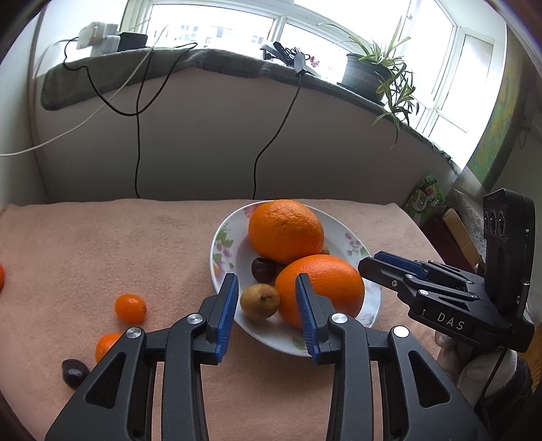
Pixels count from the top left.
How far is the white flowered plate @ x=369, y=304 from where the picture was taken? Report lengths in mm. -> That's 179 millimeters.
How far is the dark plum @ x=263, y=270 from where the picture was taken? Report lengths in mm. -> That's 186 millimeters.
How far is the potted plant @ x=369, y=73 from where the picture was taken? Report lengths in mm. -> That's 372 millimeters.
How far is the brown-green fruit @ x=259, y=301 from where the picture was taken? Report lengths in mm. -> That's 132 millimeters.
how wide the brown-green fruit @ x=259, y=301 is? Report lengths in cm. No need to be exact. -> Around 3 centimeters, I'd say.
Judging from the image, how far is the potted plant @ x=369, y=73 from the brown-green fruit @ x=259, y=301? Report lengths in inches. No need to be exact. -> About 22 inches.
